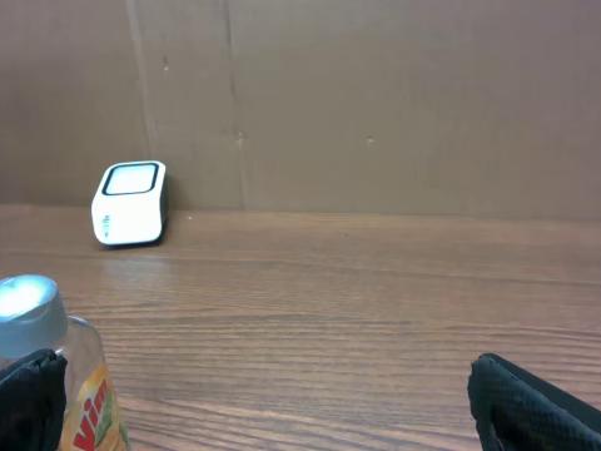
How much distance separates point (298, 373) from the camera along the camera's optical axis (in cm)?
34.0

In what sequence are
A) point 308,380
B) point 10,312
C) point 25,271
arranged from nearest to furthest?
point 10,312
point 308,380
point 25,271

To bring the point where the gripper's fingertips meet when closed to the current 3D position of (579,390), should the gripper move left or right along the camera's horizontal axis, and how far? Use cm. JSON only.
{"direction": "right", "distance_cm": 22.1}

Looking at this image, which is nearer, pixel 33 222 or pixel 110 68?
pixel 110 68

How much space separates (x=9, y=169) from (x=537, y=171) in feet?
2.783

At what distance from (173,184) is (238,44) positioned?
0.796ft

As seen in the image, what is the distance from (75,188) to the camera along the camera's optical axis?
2.232 feet

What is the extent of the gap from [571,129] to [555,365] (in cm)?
34.8

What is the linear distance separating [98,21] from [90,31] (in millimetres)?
20

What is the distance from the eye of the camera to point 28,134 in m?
0.648

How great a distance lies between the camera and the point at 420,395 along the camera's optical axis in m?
0.321

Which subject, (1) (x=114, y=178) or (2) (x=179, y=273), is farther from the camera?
(1) (x=114, y=178)

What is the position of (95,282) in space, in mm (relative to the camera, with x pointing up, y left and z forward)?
(-68, 243, 468)

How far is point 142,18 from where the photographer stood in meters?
0.550

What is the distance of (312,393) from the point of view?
321 millimetres

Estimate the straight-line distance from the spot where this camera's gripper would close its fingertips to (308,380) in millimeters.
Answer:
257

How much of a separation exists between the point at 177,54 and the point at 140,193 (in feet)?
0.680

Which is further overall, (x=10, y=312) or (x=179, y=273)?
(x=179, y=273)

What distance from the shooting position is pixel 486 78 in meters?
0.536

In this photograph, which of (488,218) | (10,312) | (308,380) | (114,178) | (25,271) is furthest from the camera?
(488,218)

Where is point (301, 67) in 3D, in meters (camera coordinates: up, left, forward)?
(0.217, 0.000, 0.555)

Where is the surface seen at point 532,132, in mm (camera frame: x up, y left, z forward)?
(125, -310, 558)

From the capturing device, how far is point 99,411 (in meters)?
0.195

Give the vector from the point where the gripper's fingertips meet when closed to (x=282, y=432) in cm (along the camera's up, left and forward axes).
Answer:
(-11.4, 0.7, 19.5)

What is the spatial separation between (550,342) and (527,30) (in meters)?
0.372

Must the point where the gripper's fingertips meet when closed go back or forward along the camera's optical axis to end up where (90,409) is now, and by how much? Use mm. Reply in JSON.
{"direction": "forward", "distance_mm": 95}

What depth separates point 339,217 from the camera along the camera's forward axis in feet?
2.048
